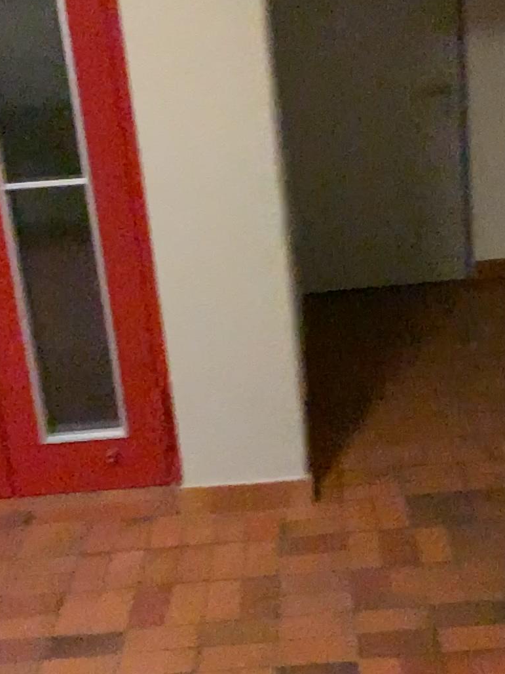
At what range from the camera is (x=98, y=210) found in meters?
3.29

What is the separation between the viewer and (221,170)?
9.97ft

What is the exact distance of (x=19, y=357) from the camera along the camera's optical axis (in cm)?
347

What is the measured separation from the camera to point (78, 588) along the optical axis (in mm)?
3037

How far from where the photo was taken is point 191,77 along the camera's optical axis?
2953 mm

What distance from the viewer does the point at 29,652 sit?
2768 millimetres

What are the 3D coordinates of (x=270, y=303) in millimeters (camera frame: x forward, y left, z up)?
(3161, -54, 102)

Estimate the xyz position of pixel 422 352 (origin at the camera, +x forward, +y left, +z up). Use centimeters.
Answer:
(455, -74, -7)

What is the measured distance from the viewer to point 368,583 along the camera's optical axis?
9.53ft

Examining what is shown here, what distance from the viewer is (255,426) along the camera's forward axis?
3.31 meters

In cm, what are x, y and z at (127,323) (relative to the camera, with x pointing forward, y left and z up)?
(340, 40, 5)

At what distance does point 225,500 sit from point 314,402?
0.78m

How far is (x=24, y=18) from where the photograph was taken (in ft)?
10.3
